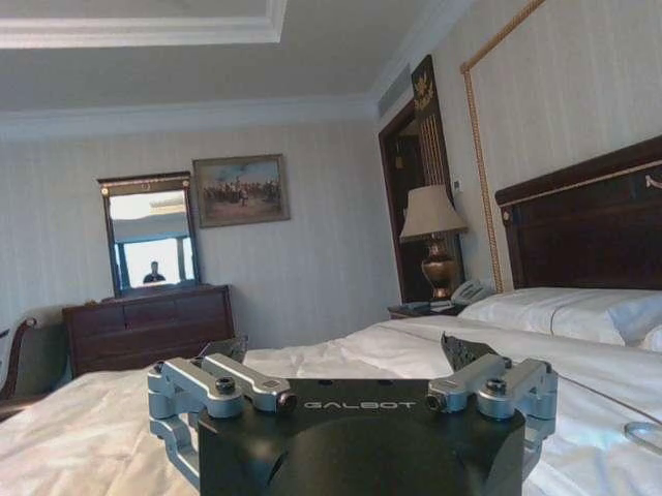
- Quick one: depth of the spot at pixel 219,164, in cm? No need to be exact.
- The depth is 357 cm.
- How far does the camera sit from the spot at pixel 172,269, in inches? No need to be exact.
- 134 in from the camera.
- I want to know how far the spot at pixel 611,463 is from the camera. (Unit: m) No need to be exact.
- I'd estimate 0.48 m.
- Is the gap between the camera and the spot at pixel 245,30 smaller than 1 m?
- Nope.
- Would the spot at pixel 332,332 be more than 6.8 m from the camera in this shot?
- Nope.
